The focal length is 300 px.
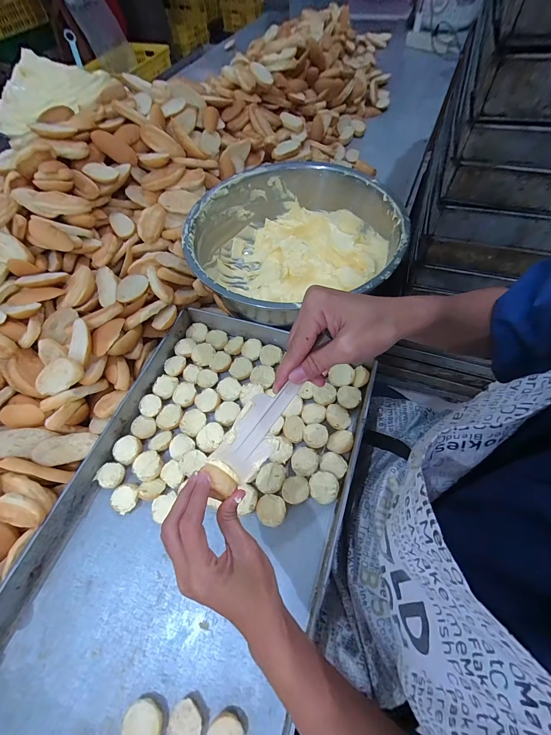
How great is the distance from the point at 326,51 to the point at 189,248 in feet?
2.95

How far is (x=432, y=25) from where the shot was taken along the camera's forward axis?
1487mm

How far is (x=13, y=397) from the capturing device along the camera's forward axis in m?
0.45

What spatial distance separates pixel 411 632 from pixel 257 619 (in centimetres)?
12.0

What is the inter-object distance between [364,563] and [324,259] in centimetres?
53.6

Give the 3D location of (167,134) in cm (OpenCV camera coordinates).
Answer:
(-22.1, -47.9, 61.2)

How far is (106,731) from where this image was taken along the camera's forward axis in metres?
0.33

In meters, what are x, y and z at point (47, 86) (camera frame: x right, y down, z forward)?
(-0.557, -0.686, 0.728)

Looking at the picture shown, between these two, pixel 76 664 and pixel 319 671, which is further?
pixel 76 664

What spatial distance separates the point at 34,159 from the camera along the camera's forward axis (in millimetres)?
526

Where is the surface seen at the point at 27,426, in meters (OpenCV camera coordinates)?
(-0.360, 0.085, 0.432)

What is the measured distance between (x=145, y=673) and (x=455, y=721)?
1.138ft

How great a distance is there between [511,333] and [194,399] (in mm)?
438

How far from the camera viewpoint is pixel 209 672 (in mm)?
348

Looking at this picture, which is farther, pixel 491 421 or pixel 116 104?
pixel 116 104

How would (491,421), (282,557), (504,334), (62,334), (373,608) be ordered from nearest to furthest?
(491,421)
(504,334)
(373,608)
(282,557)
(62,334)

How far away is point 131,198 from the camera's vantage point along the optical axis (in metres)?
0.59

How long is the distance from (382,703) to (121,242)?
2.569 ft

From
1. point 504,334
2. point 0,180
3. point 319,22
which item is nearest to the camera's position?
point 504,334

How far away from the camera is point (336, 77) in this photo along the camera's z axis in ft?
2.94

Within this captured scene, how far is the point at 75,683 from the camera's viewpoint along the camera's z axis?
0.35 meters

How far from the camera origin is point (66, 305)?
0.49 m
